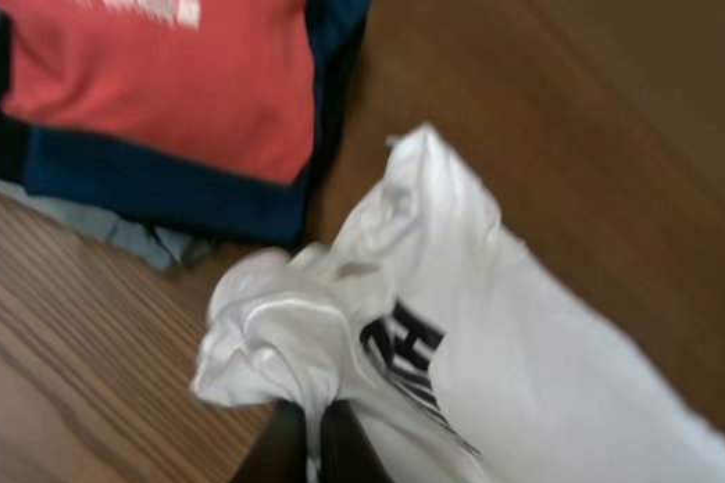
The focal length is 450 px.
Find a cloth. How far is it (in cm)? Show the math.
Location: (207, 99)
Opposite edges: (9, 92), (311, 92)
Size in pixels = 311 - 9 = 302 px
True size: about 16.4 cm
Distance from the camera = focal length * true size / size in pixels = 450 * 16.4 / 302 = 24.4 cm
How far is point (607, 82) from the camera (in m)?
0.527
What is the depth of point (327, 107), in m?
0.357
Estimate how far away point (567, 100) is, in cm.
50.8
